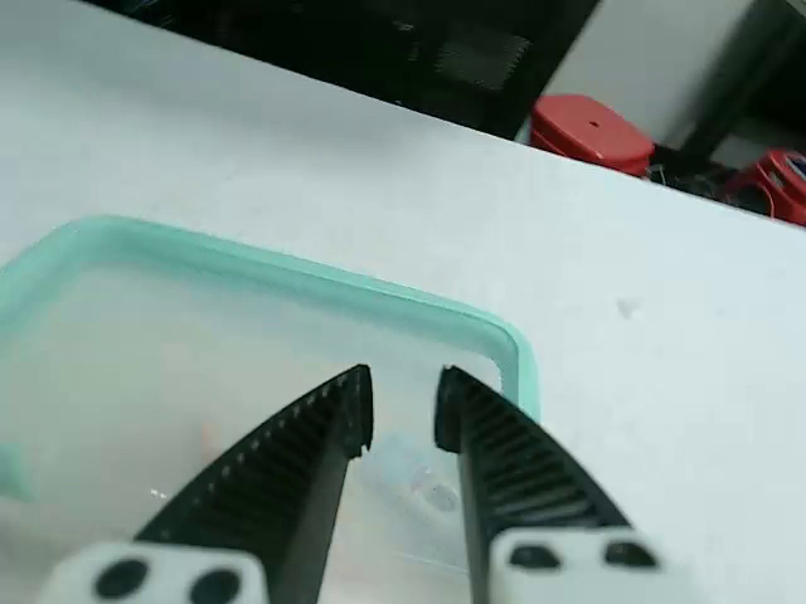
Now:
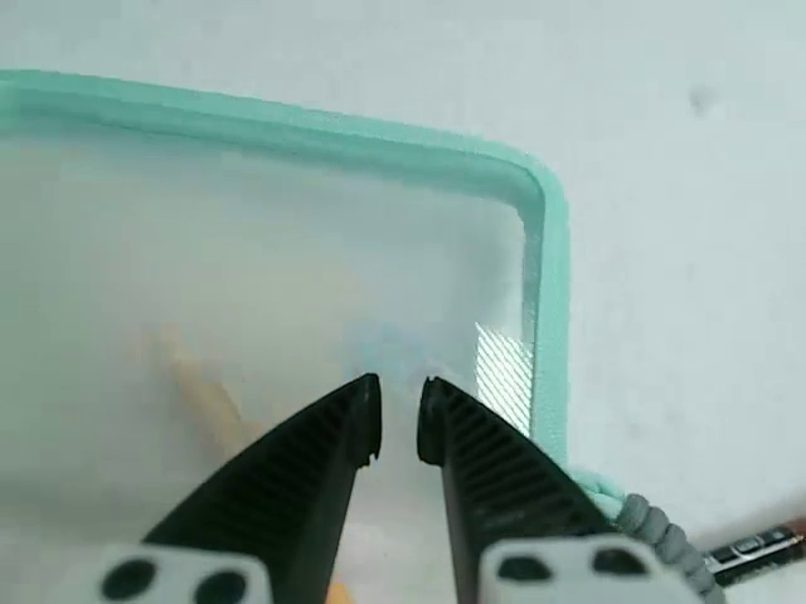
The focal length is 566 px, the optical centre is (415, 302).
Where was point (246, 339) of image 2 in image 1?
hidden
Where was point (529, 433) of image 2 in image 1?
hidden
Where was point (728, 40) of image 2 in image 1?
[644, 271]
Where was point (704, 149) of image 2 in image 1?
[631, 341]
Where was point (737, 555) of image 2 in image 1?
out of view
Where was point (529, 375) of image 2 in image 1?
hidden
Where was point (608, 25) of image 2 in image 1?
[557, 248]
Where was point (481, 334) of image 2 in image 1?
hidden
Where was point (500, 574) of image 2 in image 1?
on the gripper
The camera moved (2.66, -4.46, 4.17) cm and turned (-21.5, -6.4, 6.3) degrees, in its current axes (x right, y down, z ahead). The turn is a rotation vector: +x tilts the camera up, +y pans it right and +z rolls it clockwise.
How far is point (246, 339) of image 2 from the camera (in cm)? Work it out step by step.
In image 1: hidden, so can't triangulate
Estimated depth ~ 19.8 cm
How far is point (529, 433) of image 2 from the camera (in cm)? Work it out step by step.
In image 1: hidden, so can't triangulate
Estimated depth ~ 20.0 cm
